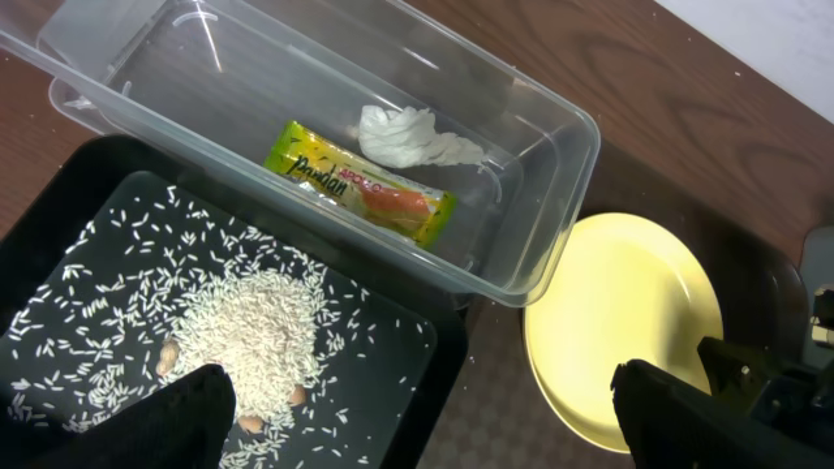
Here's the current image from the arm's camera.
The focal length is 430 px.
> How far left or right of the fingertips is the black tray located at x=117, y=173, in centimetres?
Left 20.3 cm
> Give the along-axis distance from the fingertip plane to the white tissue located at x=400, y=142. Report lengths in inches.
~9.1 in
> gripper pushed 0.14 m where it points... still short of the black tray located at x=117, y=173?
Yes
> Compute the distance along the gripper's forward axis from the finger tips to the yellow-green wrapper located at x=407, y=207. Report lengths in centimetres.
~21.6 cm
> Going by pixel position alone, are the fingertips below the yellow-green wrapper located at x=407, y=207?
Yes
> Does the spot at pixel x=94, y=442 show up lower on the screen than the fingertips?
Yes
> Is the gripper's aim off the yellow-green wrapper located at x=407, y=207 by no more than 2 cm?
No
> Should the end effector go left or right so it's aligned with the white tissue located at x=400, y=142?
Left
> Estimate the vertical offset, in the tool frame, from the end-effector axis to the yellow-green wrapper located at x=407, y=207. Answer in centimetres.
Down 4.7 cm
